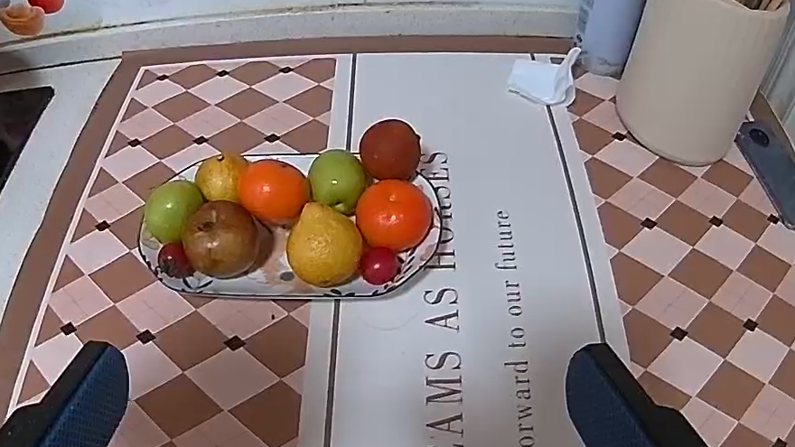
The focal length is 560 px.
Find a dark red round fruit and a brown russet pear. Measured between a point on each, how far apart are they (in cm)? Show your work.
Dark red round fruit: pixel (389, 148), depth ≈ 48.6 cm
Brown russet pear: pixel (219, 237), depth ≈ 45.2 cm
Gap in the image plane ≈ 16.1 cm
Depth gap = 48.6 - 45.2 = 3.4 cm
Distance = √(gap in the image plane² + depth gap²) = √(16.1² + 3.4²) = 16.5 cm
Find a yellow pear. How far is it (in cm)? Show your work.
Location: (323, 246)
Edge pixels: (289, 231), (358, 265)
Apparent size = √((358 - 289)² + (265 - 231)²) = 77 px
Real size ≈ 6.1 cm
Depth = focal length · real size / apparent size = 560 · 6.1 / 77 = 44.4 cm
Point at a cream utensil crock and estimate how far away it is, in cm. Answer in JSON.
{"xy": [698, 83], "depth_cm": 46.4}
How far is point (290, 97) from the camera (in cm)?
65.3
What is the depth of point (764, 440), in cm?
33.9
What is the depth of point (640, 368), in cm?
40.4
